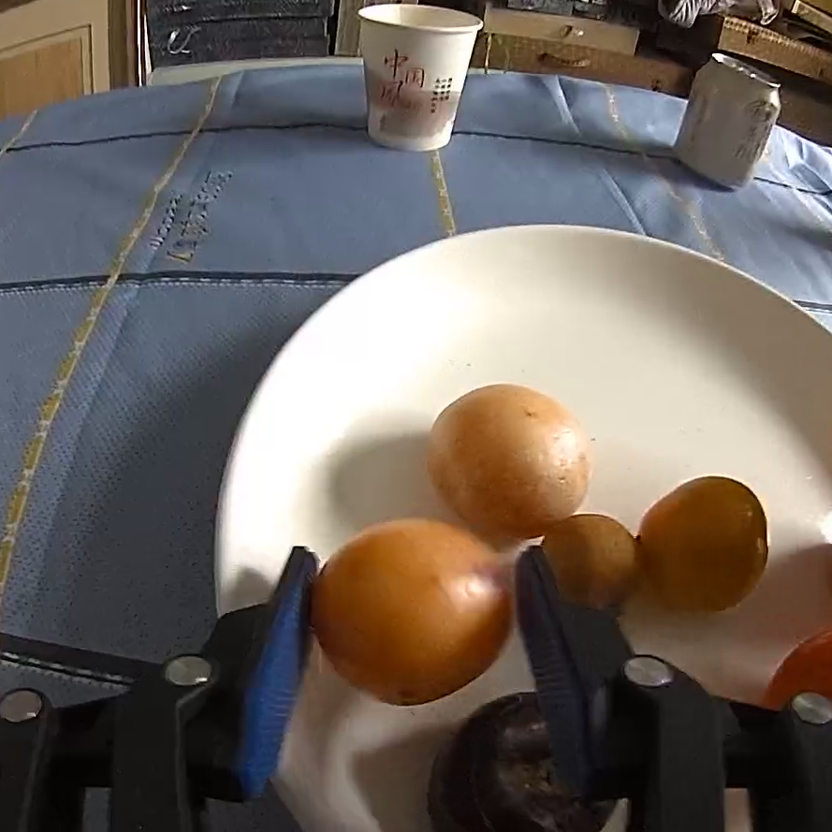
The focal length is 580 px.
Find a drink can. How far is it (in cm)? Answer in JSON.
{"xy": [726, 121], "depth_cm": 31.0}
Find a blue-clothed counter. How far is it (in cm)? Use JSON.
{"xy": [50, 328], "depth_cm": 20.5}
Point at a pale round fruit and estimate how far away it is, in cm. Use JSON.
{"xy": [508, 459], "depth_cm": 14.3}
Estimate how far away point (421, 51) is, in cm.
26.7
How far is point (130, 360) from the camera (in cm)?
19.8
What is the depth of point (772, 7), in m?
0.808
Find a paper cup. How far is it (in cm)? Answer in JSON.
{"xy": [416, 75], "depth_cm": 27.9}
